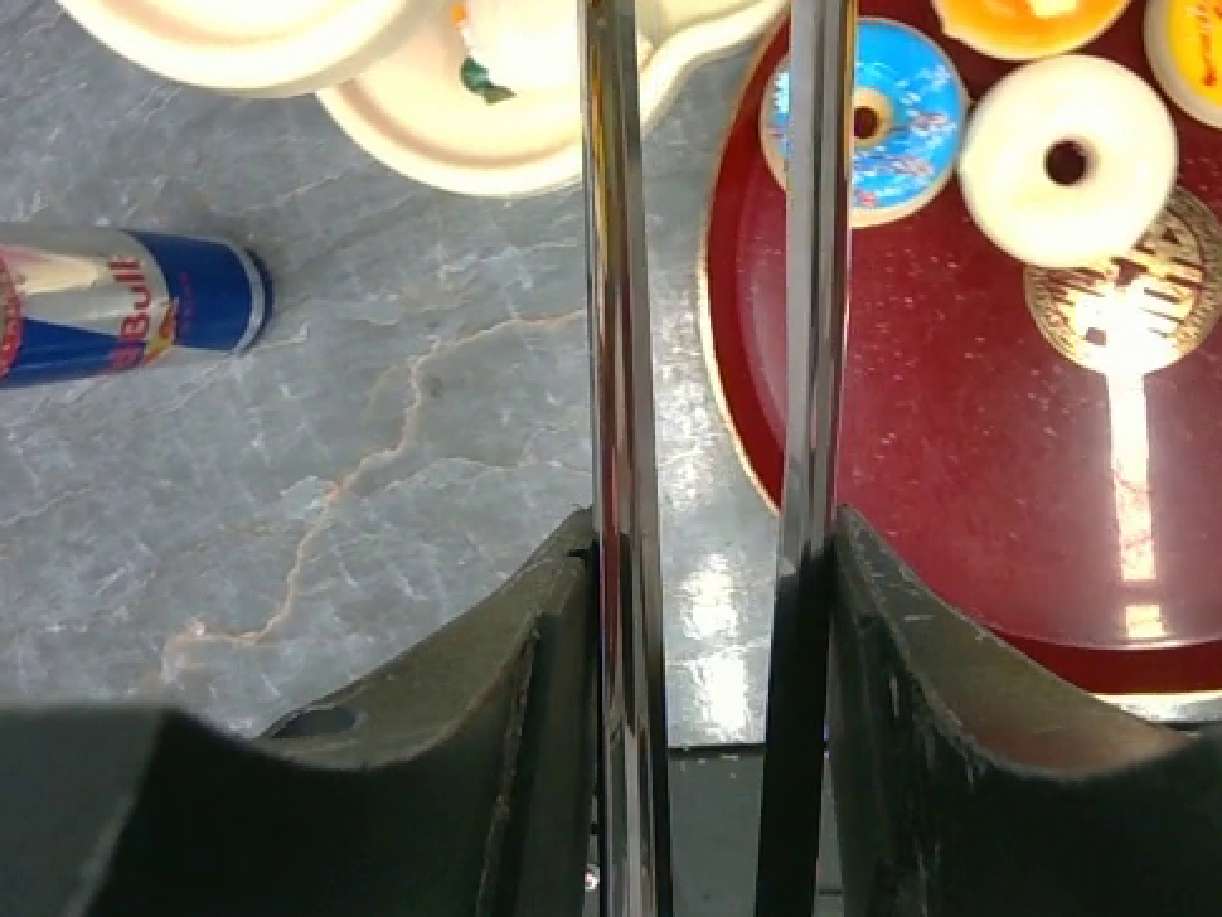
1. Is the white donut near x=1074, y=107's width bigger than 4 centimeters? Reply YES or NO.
YES
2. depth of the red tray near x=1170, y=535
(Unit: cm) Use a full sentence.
The z-distance from the camera to the red tray near x=1170, y=535 is 36.3 centimeters.
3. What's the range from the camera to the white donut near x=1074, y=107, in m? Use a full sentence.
The distance from the camera to the white donut near x=1074, y=107 is 0.320 meters.
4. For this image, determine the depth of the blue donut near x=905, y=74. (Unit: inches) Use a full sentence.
The range from the camera to the blue donut near x=905, y=74 is 12.8 inches.
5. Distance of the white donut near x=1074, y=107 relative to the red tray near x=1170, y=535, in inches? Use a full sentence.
The white donut near x=1074, y=107 lies at a distance from the red tray near x=1170, y=535 of about 6.3 inches.
